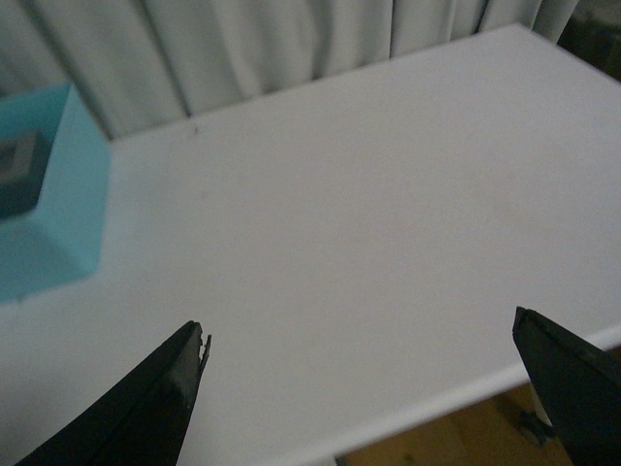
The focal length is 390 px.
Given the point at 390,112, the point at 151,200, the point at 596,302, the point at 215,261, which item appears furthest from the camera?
the point at 390,112

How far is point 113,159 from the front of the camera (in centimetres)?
53.9

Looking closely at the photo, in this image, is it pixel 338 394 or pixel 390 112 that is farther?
pixel 390 112

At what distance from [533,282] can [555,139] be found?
211mm

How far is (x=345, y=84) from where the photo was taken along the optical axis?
1.903ft

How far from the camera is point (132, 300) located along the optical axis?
15.36 inches

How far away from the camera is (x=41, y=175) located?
414 mm

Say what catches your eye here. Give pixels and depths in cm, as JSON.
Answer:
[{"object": "blue box", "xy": [49, 210], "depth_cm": 33.9}]

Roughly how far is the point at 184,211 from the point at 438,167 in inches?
11.94

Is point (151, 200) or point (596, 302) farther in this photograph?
point (151, 200)

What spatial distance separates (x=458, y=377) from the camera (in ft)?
1.00

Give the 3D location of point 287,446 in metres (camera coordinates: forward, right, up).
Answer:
(0.290, -0.018, -0.157)

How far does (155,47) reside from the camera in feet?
1.62

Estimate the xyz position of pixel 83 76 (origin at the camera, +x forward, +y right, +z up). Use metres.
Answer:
(0.481, -0.285, 0.203)

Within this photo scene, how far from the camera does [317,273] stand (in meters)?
0.38

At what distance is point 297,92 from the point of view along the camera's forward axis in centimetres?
58.4

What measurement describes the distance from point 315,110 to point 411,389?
396 millimetres

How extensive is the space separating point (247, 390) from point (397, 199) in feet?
0.82
